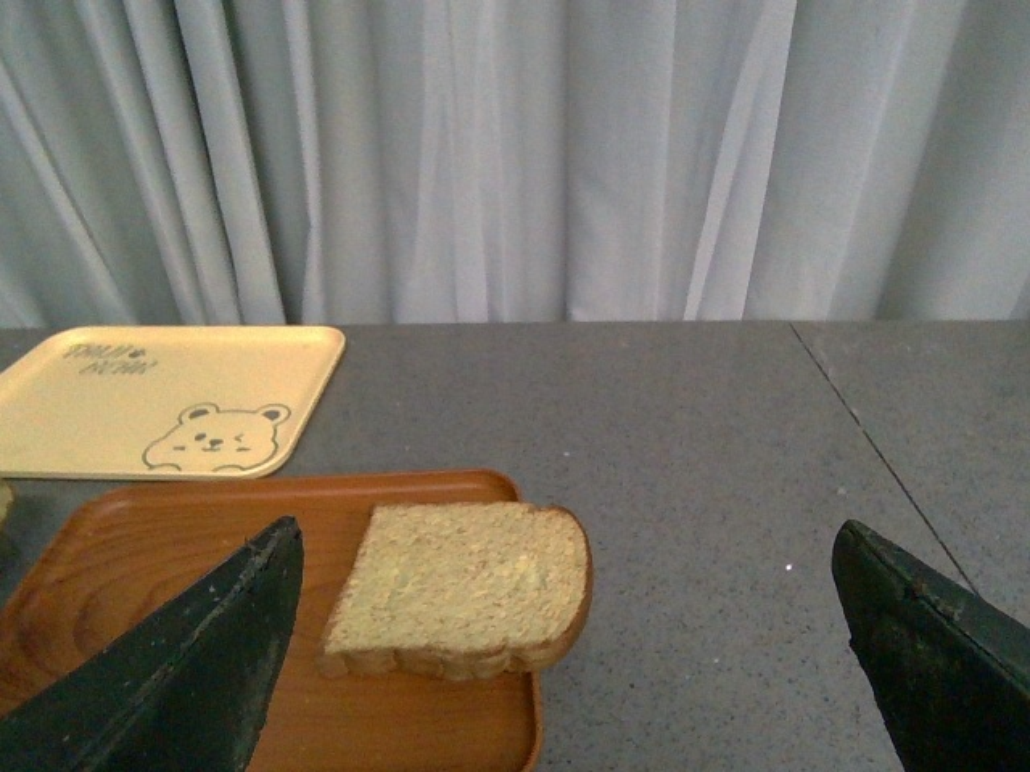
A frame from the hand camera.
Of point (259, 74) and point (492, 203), point (492, 203) is lower.
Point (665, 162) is 0.175m above the table.
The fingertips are 0.247m off the table.
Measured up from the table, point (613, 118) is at 0.212m.
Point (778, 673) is 0.000m above the table.
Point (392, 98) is 0.227m above the table.
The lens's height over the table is 0.321m.
